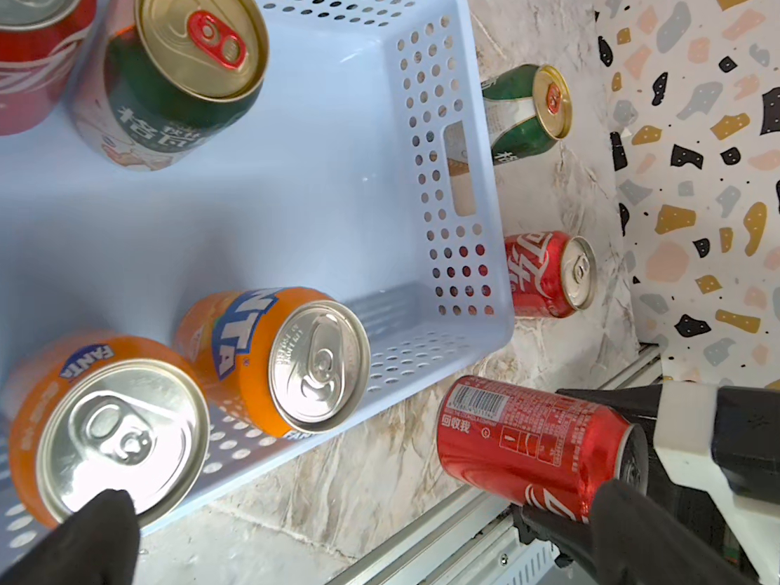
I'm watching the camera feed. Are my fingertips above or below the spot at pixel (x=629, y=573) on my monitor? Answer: above
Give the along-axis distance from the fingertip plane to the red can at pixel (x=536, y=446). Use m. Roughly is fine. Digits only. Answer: 0.13
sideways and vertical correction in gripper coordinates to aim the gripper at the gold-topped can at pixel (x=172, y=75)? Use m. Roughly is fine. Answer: 0.07 to the left, 0.06 up
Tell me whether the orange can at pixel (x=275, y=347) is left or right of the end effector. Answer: left
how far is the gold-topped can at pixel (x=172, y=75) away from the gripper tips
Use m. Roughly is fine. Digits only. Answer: 0.15
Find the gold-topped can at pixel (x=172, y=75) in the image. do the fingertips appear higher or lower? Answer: lower
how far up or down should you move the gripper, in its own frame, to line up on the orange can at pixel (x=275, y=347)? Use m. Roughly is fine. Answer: 0.04 down
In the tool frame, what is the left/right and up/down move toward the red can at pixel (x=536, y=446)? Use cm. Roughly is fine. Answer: 10 to the right, 13 down
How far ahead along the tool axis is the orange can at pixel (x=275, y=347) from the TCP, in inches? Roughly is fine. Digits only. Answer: 4
